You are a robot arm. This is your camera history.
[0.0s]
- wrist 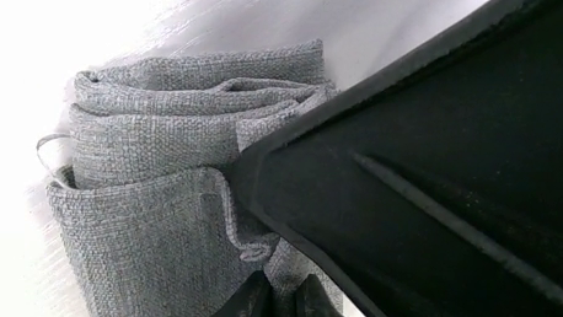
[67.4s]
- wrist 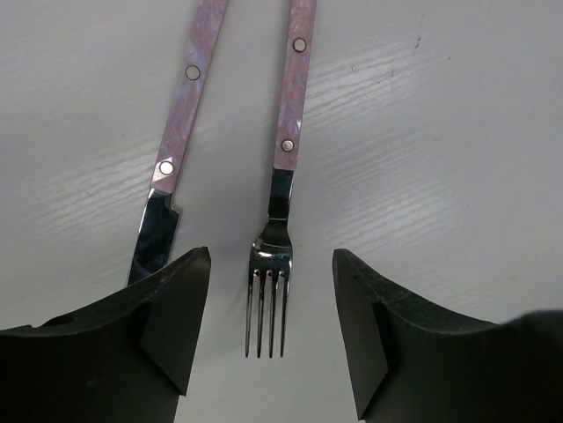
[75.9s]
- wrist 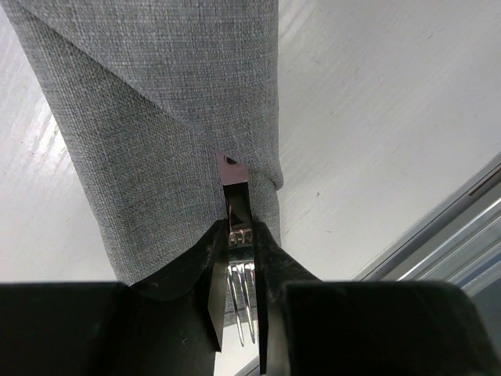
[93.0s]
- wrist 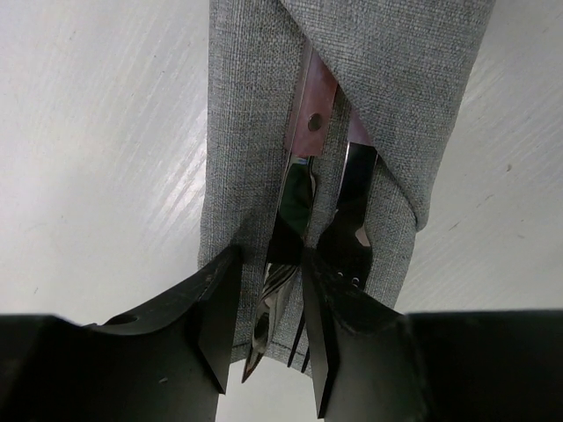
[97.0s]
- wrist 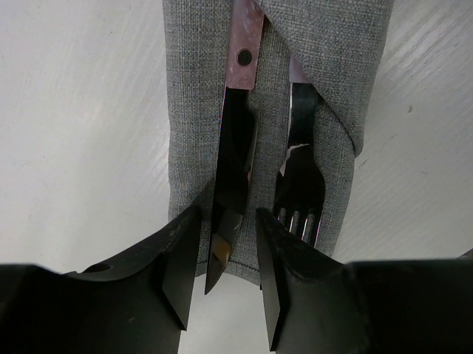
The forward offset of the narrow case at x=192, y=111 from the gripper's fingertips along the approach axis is 0.9 in.
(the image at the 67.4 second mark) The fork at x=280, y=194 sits 1.7 in from the gripper's fingertips.
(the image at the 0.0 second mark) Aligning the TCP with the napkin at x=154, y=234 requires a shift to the left.
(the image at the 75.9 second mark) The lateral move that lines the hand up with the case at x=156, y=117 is 1.2 in left.
